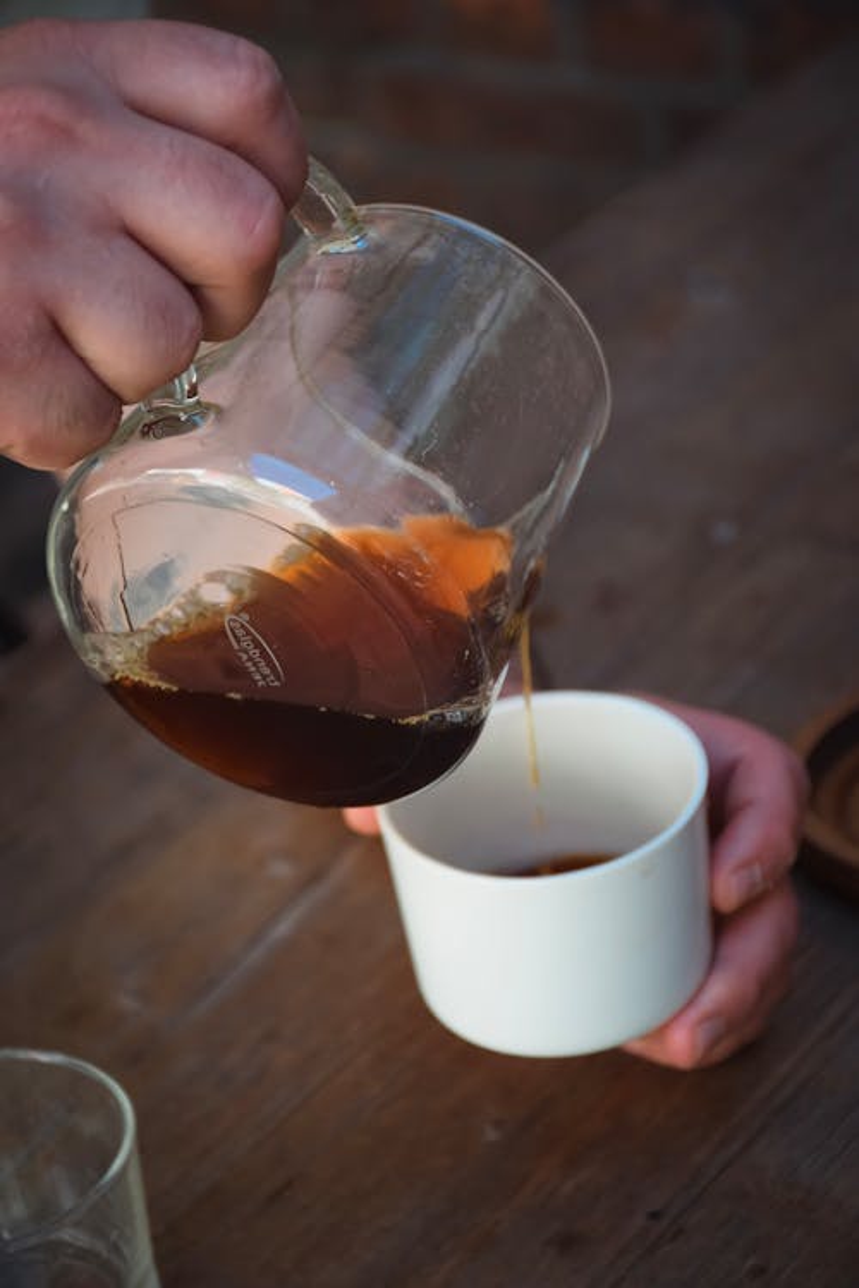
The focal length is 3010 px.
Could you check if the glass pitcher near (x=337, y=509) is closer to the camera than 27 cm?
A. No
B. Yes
A. No
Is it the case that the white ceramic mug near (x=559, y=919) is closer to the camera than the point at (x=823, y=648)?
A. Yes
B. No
A. Yes
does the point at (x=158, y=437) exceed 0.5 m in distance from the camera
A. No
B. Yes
B. Yes
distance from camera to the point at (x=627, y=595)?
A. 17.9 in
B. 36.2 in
B. 36.2 in
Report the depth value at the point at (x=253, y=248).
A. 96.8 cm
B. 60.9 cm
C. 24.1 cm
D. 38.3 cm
B. 60.9 cm
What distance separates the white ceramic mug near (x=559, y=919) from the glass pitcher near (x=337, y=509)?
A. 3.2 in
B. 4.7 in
B. 4.7 in
